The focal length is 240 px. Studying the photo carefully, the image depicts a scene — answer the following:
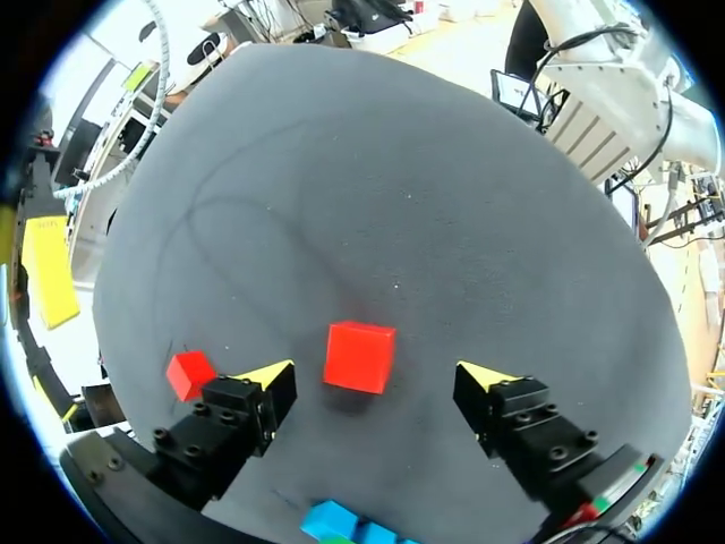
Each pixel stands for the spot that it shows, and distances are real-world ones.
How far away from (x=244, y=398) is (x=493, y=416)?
0.09 metres

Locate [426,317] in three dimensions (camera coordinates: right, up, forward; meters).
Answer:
(0.031, -0.024, 0.137)

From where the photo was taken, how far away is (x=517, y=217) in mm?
134

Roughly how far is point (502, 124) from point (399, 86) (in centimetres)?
9.4

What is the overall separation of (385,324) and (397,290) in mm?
21

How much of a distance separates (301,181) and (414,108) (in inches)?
4.24

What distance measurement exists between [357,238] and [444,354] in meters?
0.09

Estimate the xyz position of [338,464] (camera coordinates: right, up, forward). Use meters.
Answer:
(-0.026, -0.136, 0.133)

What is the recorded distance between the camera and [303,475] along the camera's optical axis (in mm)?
135

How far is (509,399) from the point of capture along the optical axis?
0.06m

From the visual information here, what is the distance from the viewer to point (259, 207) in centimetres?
16.5

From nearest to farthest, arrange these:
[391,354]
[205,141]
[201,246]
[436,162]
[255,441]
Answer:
1. [255,441]
2. [391,354]
3. [436,162]
4. [201,246]
5. [205,141]

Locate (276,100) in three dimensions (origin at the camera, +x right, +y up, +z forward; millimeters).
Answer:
(-100, 182, 181)

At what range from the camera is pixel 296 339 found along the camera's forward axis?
148 mm

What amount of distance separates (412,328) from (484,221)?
0.08m

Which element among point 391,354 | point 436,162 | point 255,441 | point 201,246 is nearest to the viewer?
point 255,441

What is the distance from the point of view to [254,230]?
0.16 m

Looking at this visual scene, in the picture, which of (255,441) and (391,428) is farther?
(391,428)

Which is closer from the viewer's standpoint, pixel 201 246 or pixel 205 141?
pixel 201 246

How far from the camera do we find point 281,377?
3.69 inches

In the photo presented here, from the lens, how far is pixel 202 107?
0.697 ft

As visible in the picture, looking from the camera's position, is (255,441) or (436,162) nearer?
(255,441)

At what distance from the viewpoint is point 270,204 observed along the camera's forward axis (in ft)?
0.54
